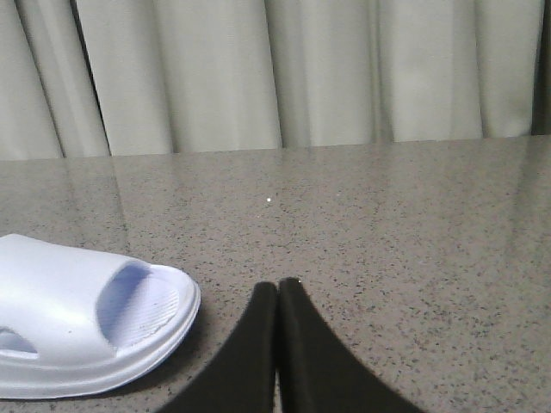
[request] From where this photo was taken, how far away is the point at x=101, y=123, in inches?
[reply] 25.3 in
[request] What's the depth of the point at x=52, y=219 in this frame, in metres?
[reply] 0.433 m
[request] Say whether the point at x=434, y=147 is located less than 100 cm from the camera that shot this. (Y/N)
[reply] Y
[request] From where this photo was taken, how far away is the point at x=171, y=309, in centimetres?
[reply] 24.1 cm
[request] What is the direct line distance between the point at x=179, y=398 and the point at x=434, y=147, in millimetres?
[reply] 579 mm
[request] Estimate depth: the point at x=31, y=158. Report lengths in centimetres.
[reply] 66.0 cm
